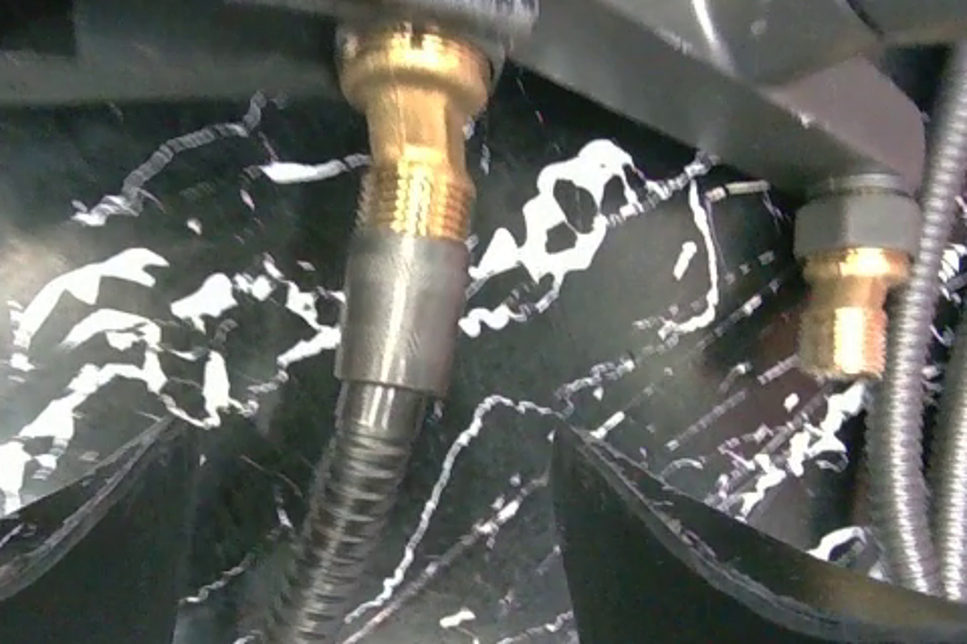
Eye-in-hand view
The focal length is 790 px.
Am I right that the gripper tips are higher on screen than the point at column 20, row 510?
yes
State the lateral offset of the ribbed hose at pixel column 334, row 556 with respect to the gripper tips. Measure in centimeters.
left by 0.6 centimeters
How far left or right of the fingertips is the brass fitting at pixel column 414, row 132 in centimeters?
right by 0.7 centimeters
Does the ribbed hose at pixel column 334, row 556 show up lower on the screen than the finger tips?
yes
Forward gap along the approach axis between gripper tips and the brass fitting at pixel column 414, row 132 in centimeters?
2.6 centimeters
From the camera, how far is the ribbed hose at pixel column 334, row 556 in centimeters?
13.3 centimeters
